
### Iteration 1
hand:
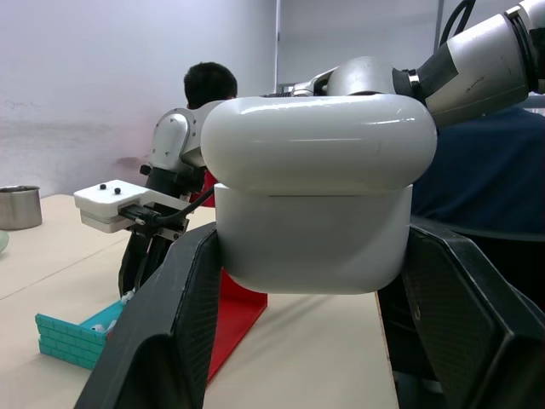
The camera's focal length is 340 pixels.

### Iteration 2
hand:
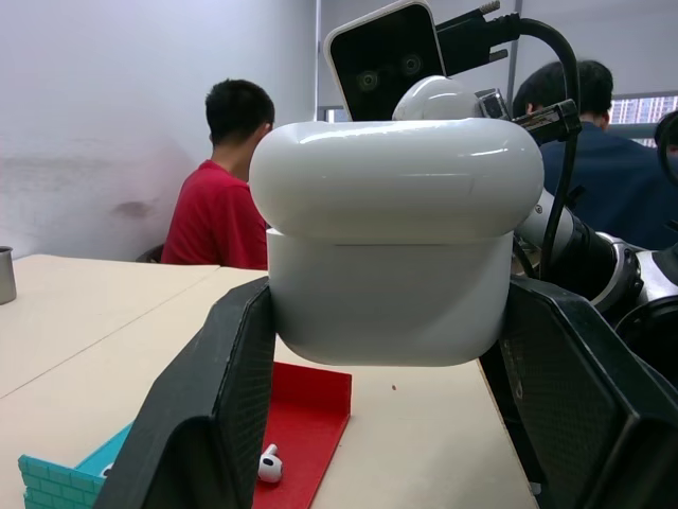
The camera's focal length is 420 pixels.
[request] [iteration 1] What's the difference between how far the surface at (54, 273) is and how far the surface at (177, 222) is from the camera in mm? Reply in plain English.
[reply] Roughly 103 mm.
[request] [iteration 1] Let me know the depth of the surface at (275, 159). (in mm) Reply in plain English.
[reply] Depth: 74 mm.
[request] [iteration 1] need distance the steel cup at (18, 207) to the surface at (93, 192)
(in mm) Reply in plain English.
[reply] Just about 452 mm.
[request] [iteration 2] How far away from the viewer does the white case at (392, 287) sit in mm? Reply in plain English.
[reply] It's about 85 mm away.
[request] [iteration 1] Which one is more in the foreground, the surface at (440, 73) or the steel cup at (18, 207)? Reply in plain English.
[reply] The closer one is the surface at (440, 73).
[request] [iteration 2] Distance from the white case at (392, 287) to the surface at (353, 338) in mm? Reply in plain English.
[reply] My estimate is 14 mm.
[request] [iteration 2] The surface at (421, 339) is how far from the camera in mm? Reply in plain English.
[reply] Looks like 87 mm.
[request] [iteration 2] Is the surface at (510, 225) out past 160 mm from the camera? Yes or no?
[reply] no
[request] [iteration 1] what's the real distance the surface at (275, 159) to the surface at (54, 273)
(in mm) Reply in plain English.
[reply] Just about 432 mm.
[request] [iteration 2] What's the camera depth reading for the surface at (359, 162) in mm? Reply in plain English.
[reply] The depth is 73 mm.
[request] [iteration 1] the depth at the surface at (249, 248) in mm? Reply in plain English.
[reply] About 87 mm from the camera.
